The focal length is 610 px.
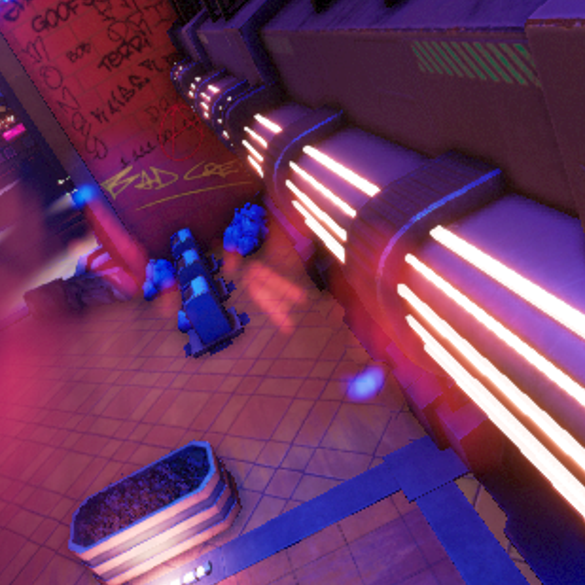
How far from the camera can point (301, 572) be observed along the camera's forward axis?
7.17 meters

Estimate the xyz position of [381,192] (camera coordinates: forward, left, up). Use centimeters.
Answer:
(278, -38, 45)

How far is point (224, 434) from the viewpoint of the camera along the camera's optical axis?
32.1ft

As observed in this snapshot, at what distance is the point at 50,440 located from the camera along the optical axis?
1192 cm

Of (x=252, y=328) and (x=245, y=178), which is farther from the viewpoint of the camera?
(x=245, y=178)

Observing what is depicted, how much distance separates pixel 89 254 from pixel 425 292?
63.0ft

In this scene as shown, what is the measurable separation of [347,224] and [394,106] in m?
0.64

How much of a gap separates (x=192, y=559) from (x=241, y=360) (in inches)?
161

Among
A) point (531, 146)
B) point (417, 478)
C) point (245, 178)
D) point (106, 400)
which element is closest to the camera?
point (531, 146)

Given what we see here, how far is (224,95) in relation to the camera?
696 cm

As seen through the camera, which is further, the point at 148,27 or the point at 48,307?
the point at 48,307

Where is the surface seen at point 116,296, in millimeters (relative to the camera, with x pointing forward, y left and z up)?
(16233, 4932, -85)

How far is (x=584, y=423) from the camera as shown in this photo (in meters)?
1.61

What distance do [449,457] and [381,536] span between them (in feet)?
4.18

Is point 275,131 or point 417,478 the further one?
point 417,478

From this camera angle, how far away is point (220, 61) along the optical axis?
869 centimetres

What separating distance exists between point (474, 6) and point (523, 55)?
43 centimetres

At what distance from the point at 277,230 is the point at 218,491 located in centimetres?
883

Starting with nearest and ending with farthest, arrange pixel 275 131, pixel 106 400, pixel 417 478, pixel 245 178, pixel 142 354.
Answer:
pixel 275 131, pixel 417 478, pixel 106 400, pixel 142 354, pixel 245 178

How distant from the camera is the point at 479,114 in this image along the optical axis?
2.37m

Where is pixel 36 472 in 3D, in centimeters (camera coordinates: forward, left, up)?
(1116, 495, -345)

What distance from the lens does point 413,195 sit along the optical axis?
8.51 feet

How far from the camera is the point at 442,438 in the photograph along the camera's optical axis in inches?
303
